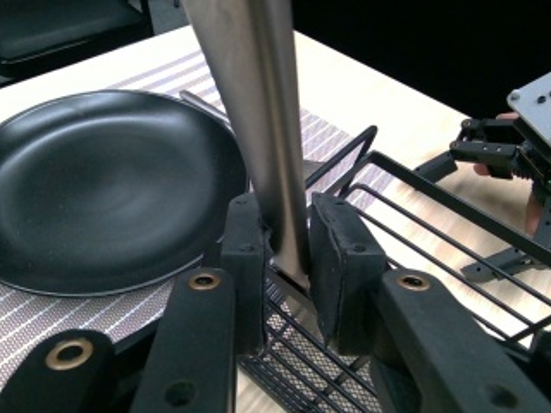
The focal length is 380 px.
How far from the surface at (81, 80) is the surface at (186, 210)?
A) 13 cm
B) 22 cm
B
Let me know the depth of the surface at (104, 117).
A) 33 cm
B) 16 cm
A
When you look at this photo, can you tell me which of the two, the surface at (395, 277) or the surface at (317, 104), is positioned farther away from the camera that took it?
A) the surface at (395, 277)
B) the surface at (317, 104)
B
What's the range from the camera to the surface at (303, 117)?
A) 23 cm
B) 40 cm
B
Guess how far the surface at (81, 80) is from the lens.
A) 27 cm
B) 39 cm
B
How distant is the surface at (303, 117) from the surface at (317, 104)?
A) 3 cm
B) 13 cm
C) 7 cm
A
